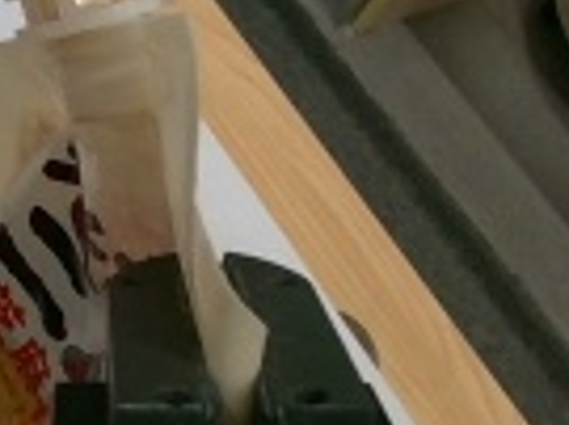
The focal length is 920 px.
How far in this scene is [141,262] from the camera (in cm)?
10.4

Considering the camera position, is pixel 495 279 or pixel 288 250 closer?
pixel 288 250

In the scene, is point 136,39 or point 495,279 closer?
point 136,39

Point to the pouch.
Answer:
(61, 292)

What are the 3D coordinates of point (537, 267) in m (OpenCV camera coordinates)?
(0.403, 0.093, 1.585)

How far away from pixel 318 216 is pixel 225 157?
2.81 inches

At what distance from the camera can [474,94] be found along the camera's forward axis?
1.761m

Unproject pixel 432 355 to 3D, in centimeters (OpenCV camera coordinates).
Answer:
(7.9, 8.0, 52.1)

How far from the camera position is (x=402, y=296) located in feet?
1.751

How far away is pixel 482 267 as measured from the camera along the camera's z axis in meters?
1.521

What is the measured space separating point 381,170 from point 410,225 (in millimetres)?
103

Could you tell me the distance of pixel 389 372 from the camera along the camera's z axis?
1.632ft

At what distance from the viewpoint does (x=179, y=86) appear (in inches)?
3.56

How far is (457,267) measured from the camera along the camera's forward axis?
1.492 metres

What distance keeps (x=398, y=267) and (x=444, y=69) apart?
126.6 centimetres

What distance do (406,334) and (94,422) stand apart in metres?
0.445

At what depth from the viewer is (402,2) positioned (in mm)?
1702

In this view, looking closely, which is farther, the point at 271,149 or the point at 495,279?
the point at 495,279
